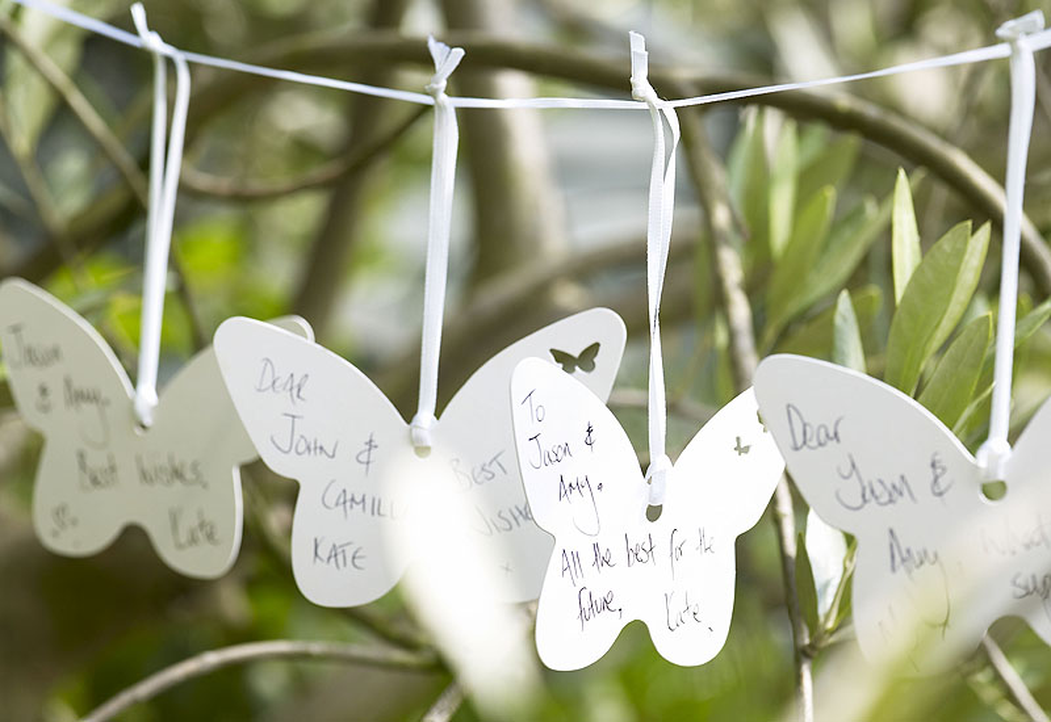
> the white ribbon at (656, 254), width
0.4 cm.
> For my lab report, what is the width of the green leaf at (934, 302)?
1.5 cm.
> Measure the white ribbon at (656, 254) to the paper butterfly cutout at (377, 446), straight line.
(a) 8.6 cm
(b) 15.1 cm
a
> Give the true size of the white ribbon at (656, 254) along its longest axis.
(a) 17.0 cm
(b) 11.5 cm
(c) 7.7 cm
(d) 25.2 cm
b
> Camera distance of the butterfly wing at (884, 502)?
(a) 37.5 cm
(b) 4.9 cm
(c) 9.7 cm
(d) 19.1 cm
a
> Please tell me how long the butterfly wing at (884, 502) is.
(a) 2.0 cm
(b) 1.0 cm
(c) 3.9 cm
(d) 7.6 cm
d
